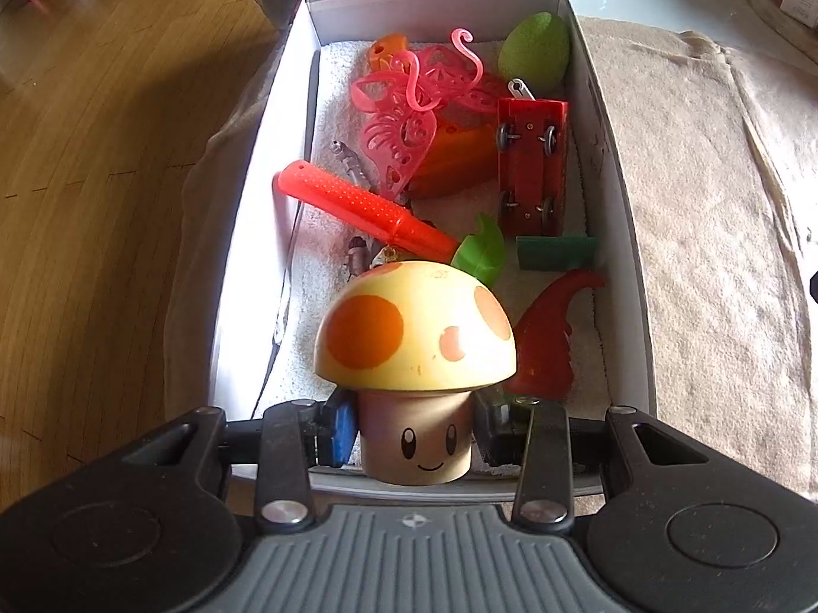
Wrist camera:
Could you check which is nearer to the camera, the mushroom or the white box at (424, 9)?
the mushroom
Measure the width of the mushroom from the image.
4.7 centimetres
